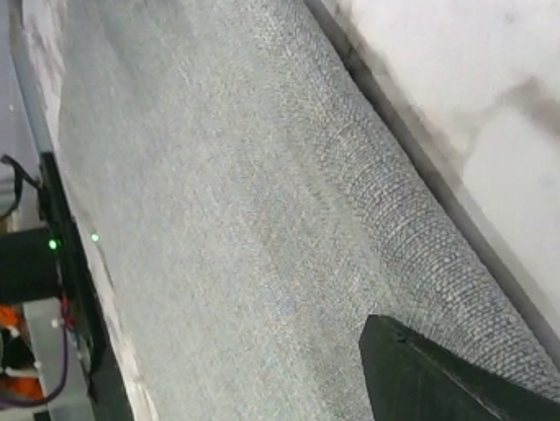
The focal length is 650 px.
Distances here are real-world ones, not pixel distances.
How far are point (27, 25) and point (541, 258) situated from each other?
572 mm

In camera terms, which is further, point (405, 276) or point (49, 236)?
point (49, 236)

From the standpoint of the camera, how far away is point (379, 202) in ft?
0.470

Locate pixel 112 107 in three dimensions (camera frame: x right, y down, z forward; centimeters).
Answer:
(-8.9, -5.5, 33.8)

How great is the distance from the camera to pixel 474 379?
0.104 m

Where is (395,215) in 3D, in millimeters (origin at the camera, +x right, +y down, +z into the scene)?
(24, 1, 139)

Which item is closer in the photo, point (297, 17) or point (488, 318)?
point (488, 318)

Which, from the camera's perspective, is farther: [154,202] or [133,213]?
[133,213]

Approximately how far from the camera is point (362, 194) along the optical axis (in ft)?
0.487

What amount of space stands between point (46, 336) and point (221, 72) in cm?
60.1

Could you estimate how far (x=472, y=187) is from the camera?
0.406 ft

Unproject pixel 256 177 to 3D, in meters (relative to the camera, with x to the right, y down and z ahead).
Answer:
(-0.008, -0.010, 0.195)

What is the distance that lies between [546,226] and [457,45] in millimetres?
36

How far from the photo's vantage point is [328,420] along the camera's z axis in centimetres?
17.7

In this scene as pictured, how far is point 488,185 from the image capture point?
12.0 centimetres

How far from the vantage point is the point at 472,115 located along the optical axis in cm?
12.1

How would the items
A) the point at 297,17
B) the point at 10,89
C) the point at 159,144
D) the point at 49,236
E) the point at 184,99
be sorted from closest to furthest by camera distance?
the point at 297,17
the point at 184,99
the point at 159,144
the point at 49,236
the point at 10,89

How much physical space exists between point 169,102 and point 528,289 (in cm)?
17.5

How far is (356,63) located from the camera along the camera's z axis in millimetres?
149

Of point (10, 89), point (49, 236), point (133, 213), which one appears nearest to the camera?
point (133, 213)

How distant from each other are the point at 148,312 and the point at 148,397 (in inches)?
2.78

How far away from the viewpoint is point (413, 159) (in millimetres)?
137
